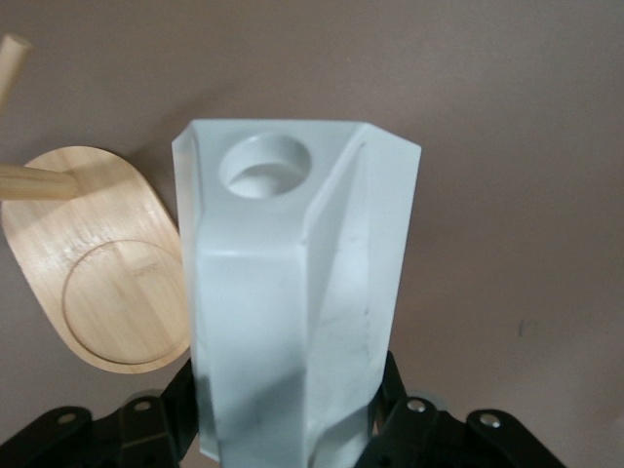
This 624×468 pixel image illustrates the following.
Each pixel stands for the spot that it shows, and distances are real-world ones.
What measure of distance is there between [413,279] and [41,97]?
15.57 inches

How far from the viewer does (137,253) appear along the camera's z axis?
349 millimetres

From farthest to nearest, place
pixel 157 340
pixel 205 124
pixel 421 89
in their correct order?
1. pixel 421 89
2. pixel 157 340
3. pixel 205 124

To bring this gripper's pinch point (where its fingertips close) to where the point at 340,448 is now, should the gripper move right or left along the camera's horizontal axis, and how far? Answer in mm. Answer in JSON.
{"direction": "right", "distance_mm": 19}

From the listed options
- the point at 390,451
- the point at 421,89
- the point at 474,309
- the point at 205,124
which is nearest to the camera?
the point at 390,451

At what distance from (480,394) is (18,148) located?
536 mm

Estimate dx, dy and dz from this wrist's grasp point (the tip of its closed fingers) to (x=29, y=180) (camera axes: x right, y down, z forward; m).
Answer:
(-0.188, -0.102, 0.097)

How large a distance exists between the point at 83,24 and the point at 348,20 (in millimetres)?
243

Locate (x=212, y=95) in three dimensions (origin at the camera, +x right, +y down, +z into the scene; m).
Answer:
(-0.097, -0.135, 0.356)

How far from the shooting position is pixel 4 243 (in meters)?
0.338

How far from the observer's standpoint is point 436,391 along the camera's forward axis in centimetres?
42.7

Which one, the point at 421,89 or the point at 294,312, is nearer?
the point at 294,312

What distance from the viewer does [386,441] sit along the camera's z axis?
91 millimetres

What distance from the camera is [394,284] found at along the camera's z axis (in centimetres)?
14.0

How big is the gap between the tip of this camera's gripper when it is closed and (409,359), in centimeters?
28.7

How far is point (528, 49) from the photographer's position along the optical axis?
408mm

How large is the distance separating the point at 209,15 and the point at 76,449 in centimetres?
36.5

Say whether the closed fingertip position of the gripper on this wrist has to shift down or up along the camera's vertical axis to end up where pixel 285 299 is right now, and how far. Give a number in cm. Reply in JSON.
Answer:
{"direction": "up", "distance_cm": 4.7}

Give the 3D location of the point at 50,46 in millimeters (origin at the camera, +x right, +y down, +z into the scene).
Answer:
(-232, -168, 329)

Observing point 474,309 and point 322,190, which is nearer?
point 322,190

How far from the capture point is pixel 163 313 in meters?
0.358

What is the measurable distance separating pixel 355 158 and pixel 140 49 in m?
0.327

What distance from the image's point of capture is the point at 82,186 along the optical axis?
33.3cm

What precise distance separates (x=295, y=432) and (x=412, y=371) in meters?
0.341

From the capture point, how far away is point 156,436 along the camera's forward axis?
3.68 inches

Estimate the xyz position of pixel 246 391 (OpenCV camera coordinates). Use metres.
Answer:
(-0.019, 0.043, 0.105)

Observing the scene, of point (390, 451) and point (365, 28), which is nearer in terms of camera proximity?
point (390, 451)
